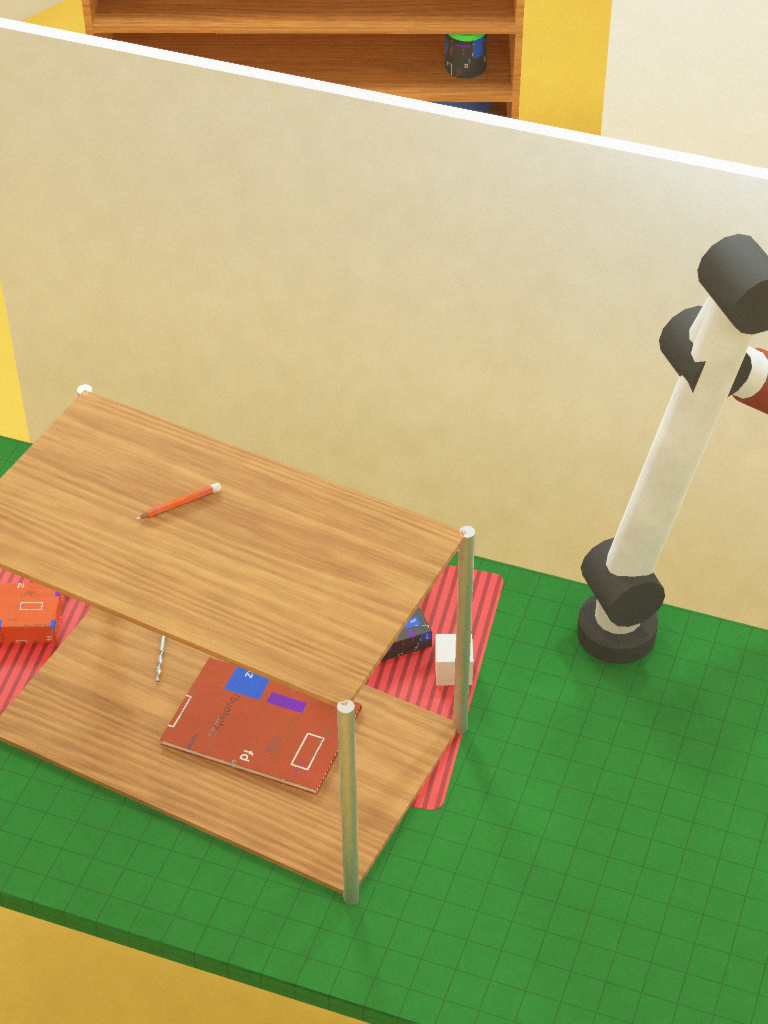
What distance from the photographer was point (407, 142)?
96.70 inches

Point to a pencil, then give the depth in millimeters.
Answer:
[181,501], 2054 millimeters

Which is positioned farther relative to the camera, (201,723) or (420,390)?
(420,390)

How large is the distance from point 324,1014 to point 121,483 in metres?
1.136

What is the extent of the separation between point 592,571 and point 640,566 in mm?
65

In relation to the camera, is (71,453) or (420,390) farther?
(420,390)

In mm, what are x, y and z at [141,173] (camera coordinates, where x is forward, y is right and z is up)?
(2642, -322, 449)

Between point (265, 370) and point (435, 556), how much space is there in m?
0.873

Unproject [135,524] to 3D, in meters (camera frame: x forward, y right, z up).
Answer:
(2.041, -0.255, -0.013)

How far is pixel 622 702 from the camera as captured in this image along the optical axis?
2284mm

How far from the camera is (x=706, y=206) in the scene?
2369 millimetres

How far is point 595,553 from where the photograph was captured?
2281 mm

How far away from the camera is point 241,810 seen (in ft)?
7.121

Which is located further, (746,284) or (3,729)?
(3,729)

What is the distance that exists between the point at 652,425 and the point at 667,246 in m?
0.295

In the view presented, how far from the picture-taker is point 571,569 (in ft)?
9.450

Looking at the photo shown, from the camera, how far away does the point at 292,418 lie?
2864mm

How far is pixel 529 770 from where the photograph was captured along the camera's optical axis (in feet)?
7.273
